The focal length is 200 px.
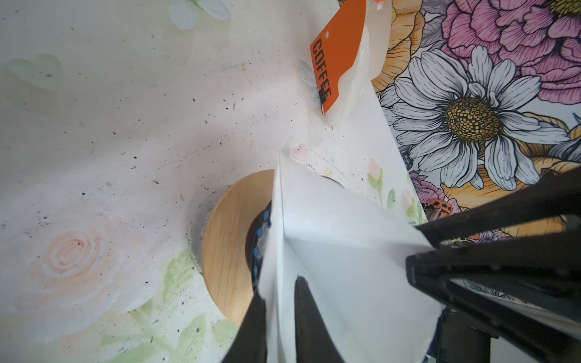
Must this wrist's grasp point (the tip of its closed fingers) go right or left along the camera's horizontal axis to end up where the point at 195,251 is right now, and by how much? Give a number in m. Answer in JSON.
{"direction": "left", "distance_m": 0.100}

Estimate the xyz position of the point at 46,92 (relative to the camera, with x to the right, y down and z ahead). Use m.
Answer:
(-0.218, -0.070, 0.187)

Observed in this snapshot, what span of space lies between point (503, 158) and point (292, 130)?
18.54 inches

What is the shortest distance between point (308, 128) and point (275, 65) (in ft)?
0.36

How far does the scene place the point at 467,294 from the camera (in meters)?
0.09

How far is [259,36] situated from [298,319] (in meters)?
0.36

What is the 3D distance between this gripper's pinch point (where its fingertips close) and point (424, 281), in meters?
0.07

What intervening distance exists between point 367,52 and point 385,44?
42 mm

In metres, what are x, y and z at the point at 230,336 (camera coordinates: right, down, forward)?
(-0.062, 0.180, 0.242)

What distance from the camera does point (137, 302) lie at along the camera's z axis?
20.1 cm

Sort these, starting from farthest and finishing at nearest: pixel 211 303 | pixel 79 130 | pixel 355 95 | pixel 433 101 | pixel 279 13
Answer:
pixel 433 101
pixel 279 13
pixel 355 95
pixel 211 303
pixel 79 130

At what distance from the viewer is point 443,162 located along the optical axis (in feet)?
1.71

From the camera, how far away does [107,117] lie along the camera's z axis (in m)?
0.21

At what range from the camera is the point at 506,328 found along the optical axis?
0.08 meters

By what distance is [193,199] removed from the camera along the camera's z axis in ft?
0.79

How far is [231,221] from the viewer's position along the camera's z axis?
15.2 centimetres

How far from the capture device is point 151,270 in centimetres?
21.0

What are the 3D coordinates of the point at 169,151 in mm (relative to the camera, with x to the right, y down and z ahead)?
(-131, -25, 234)

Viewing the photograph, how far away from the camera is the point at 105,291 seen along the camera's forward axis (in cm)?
19.0

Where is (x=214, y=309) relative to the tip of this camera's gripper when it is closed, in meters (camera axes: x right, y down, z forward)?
(-0.079, 0.096, 0.143)

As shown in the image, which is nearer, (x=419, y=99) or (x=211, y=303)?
(x=211, y=303)

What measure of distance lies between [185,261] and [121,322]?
69mm

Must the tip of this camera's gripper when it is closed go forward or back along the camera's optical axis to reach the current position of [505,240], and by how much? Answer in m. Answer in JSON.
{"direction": "back", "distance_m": 0.017}

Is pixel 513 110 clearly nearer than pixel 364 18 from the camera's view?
No

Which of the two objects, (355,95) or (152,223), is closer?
(152,223)

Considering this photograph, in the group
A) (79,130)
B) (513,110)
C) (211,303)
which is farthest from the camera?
(513,110)

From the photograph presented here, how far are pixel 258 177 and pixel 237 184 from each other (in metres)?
0.02
